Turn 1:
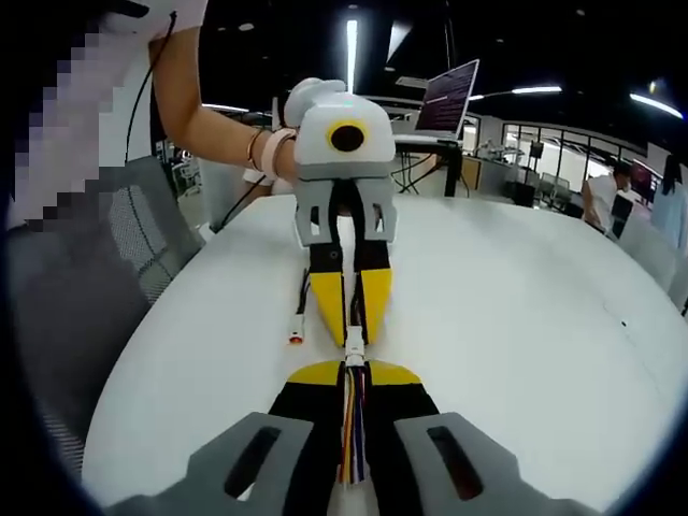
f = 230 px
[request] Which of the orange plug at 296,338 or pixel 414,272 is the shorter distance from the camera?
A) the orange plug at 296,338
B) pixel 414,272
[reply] A)
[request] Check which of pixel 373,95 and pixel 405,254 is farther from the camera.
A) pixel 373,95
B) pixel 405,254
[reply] A)
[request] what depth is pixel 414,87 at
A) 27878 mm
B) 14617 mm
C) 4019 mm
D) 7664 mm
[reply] C)
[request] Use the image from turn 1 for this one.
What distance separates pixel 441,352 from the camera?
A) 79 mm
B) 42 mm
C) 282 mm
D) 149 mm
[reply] D)
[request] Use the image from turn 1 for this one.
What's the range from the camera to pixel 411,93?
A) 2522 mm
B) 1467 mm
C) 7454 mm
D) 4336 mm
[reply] D)
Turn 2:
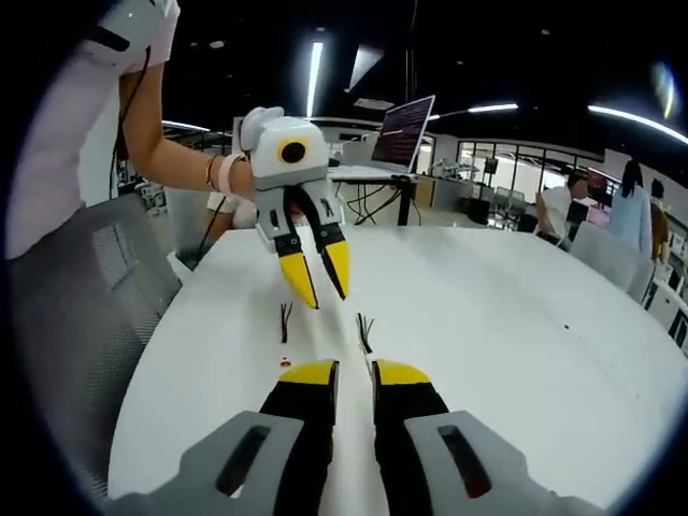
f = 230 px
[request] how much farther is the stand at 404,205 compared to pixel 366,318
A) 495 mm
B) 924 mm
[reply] A)
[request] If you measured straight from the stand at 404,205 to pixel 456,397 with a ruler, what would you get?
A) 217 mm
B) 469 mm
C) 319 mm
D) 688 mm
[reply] D)
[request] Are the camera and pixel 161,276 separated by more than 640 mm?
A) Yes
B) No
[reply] B)
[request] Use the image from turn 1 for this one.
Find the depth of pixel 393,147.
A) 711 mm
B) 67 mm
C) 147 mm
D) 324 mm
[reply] C)
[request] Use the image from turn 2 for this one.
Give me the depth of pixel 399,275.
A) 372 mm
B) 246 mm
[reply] A)
